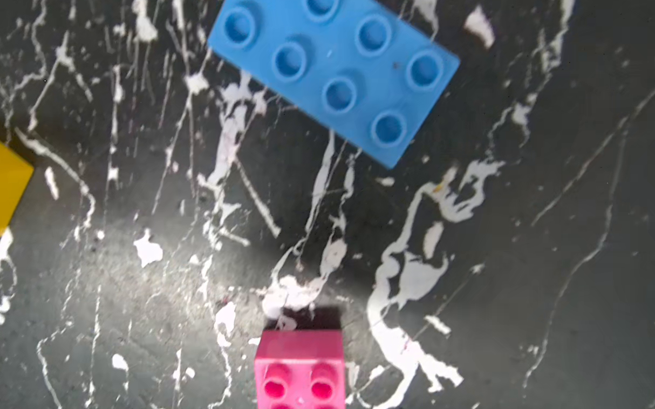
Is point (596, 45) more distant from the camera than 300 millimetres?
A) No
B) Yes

A

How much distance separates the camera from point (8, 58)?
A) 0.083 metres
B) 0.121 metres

B

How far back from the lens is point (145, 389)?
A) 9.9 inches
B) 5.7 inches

B

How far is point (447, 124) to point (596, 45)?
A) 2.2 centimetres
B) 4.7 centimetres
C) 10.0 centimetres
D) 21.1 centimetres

B

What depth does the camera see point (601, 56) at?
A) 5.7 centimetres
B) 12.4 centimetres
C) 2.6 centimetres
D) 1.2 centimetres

B

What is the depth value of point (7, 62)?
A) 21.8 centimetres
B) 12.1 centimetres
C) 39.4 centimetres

B

